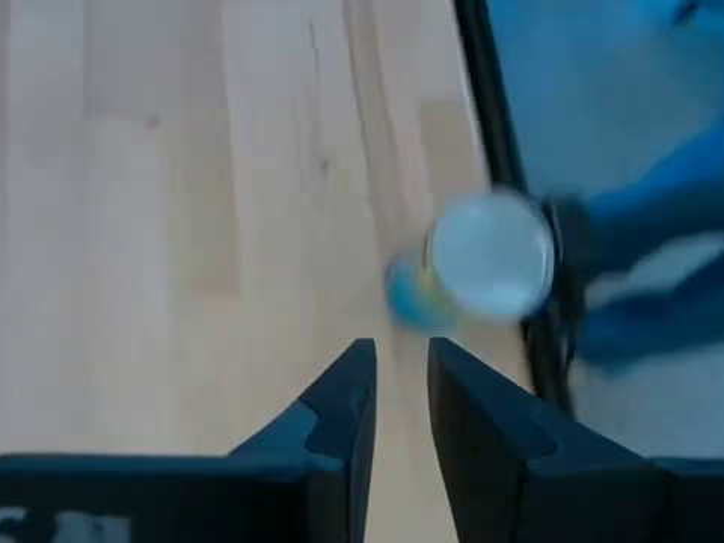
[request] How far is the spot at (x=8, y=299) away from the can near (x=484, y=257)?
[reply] 28.1 centimeters
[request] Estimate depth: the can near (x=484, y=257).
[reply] 24.7 centimeters
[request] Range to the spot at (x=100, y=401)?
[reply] 28.7 centimeters
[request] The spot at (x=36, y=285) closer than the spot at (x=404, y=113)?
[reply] Yes
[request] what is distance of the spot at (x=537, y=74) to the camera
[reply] 132.8 centimeters
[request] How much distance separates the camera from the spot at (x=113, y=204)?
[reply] 31.4 centimeters
